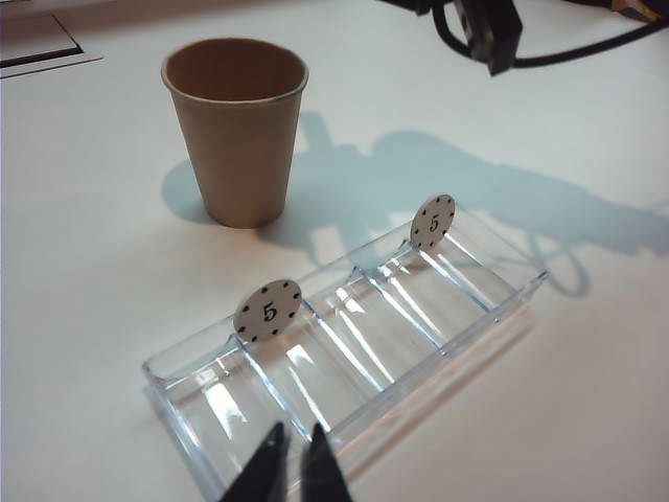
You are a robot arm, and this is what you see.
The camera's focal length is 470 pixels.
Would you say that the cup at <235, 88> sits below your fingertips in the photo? No.
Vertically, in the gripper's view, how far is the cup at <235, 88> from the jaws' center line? Up by 28 millimetres.
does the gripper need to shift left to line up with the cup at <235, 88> Yes.
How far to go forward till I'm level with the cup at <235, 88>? 228 millimetres.
